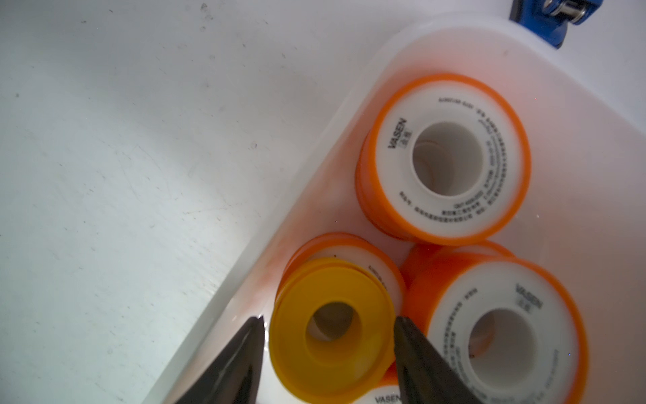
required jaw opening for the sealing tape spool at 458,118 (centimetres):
7
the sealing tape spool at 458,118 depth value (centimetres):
10
